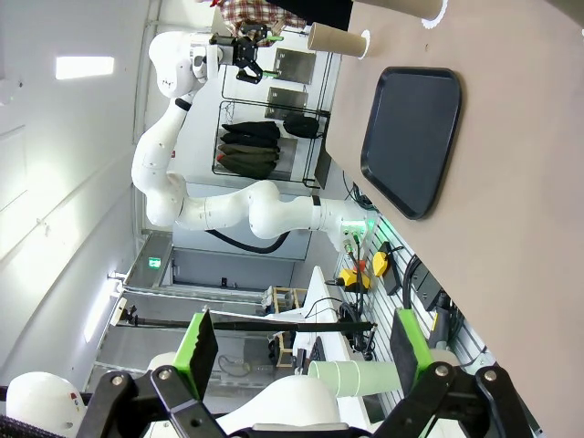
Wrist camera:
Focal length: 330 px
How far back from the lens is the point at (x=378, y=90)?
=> The depth is 71.5cm.
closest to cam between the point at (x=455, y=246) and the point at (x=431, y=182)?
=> I'd say the point at (x=455, y=246).
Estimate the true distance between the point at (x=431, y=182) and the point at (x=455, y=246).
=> Close to 12.4cm.
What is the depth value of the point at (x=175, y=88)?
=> That's 72.1cm.
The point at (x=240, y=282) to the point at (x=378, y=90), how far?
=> I'd say 474.8cm.
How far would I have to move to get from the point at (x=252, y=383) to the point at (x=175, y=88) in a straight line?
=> It's about 336.4cm.
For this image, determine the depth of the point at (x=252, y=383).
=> That's 335.5cm.
